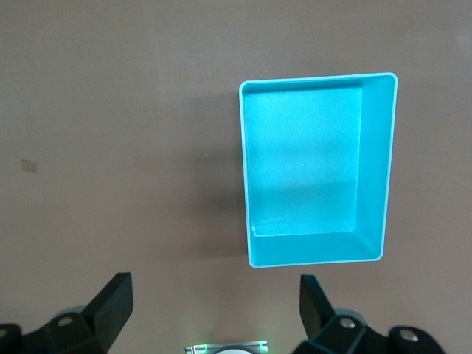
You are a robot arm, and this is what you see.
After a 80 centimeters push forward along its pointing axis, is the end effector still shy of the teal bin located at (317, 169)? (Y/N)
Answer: N
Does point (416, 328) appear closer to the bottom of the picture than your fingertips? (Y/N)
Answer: Y.
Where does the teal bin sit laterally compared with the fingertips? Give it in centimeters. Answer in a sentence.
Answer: The lateral offset of the teal bin from the gripper fingertips is 17.3 centimeters to the right.
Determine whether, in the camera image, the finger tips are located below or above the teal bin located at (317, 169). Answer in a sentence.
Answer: The finger tips appear below the teal bin located at (317, 169) in the camera image.
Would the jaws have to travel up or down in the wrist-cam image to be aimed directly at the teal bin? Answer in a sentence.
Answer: Judging by the wrist camera, the tool tip reaches alignment with the teal bin by moving up.
